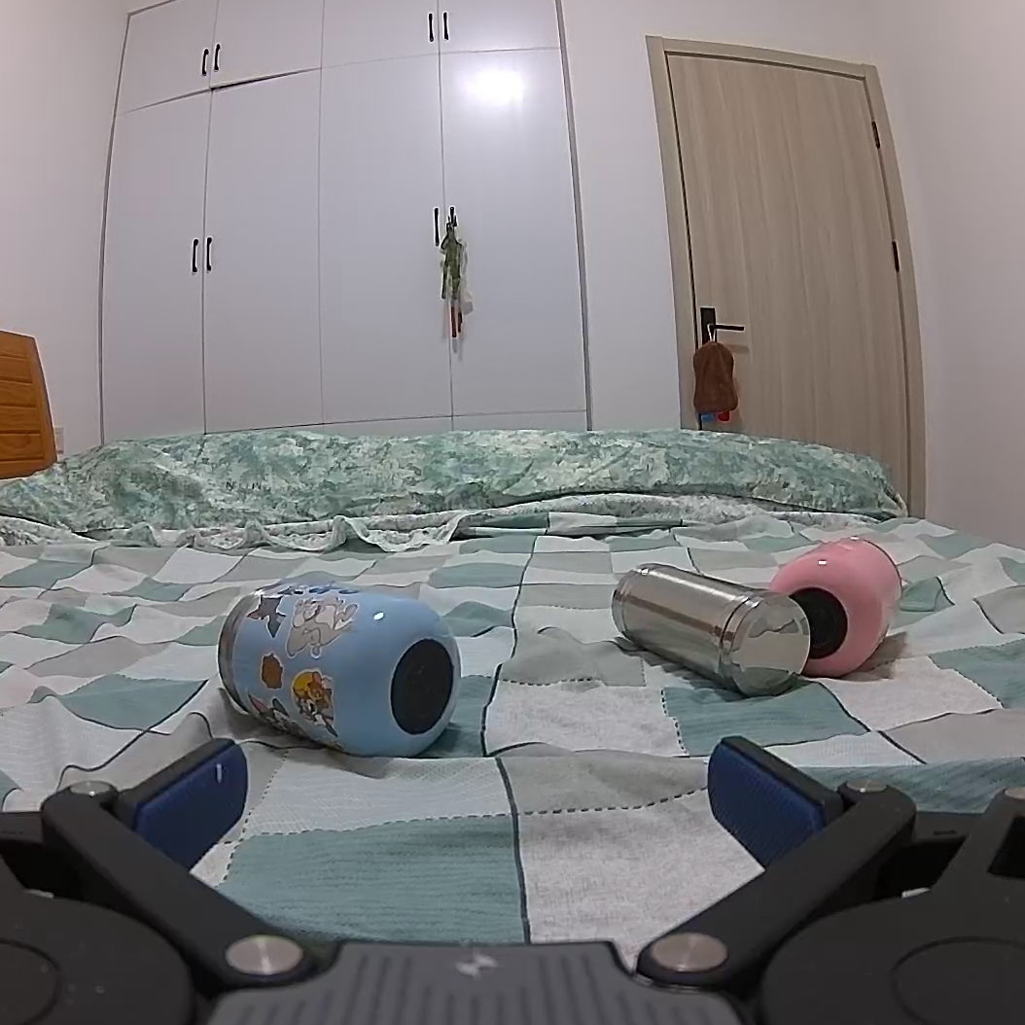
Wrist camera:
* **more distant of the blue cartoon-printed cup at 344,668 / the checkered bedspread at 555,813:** blue cartoon-printed cup
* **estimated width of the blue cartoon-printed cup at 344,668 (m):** 0.076
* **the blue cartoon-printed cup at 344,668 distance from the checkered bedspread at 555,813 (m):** 0.118
